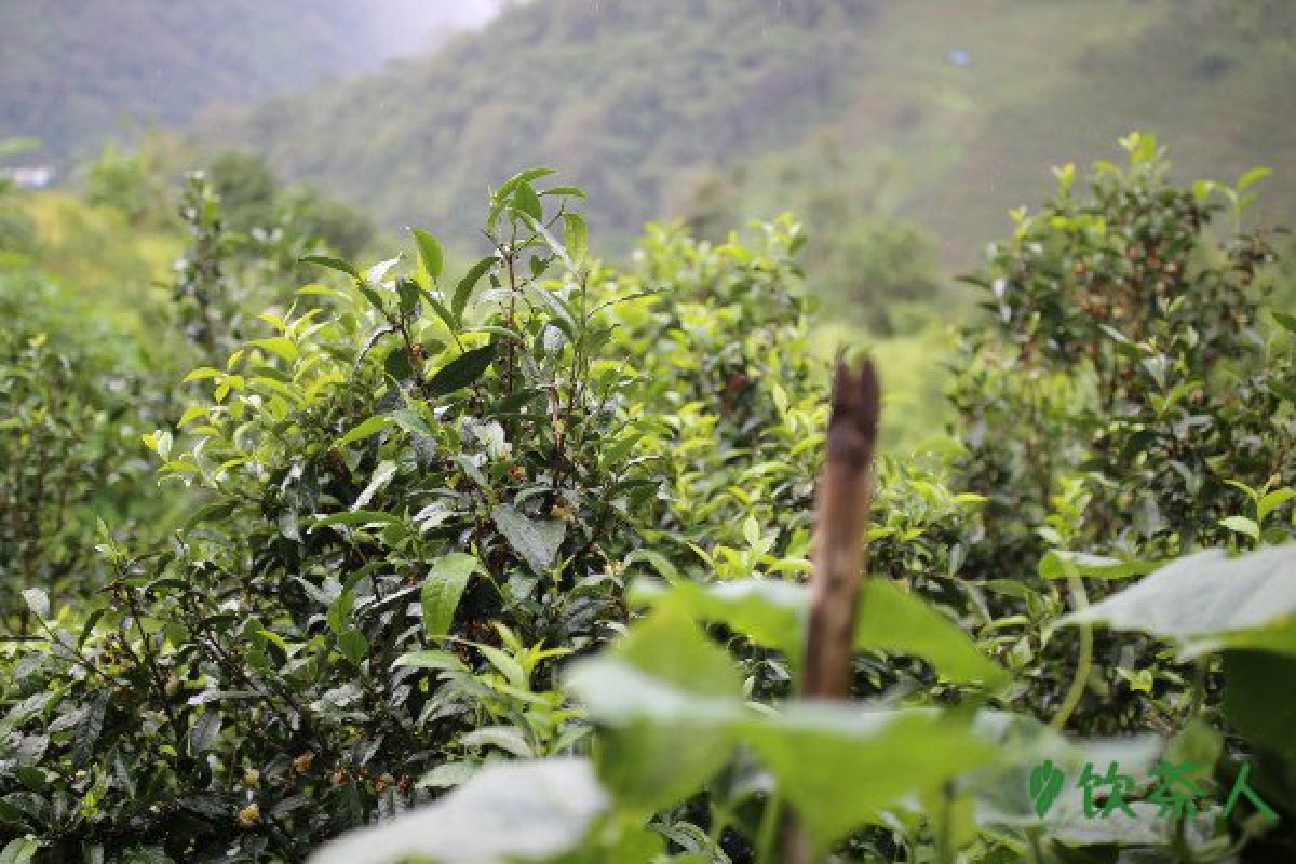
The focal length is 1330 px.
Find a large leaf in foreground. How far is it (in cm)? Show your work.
Position in the image: (860, 759)
Edge pixels: (761, 761), (996, 748)
Span in pixels = √((996 - 761)² + (761 - 748)²) = 235 px
Physical span ≈ 10.4 cm
Depth = focal length · physical span / span in pixels = 1330 · 10.4 / 235 = 58.9 cm
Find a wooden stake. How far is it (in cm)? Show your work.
Position in the image: (841, 534)
Edge pixels: (824, 698), (867, 361)
Span in pixels = √((867 - 824)² + (698 - 361)²) = 340 px
Physical span ≈ 15.1 cm
Depth = focal length · physical span / span in pixels = 1330 · 15.1 / 340 = 59.1 cm
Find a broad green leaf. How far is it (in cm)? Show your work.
Position in the image: (873, 623)
Edge pixels: (636, 588), (1003, 670)
Span in pixels = √((1003 - 636)² + (670 - 588)²) = 376 px
Physical span ≈ 20.0 cm
Depth = focal length · physical span / span in pixels = 1330 · 20.0 / 376 = 70.7 cm
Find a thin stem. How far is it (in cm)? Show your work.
Position in the image: (1081, 662)
Edge pixels: (1063, 726), (1083, 582)
Span in pixels = √((1083 - 1063)² + (726 - 582)²) = 145 px
Physical span ≈ 9.6 cm
Depth = focal length · physical span / span in pixels = 1330 · 9.6 / 145 = 88.1 cm
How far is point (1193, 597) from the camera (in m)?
0.823
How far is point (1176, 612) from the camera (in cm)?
81.3
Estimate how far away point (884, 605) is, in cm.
70.3
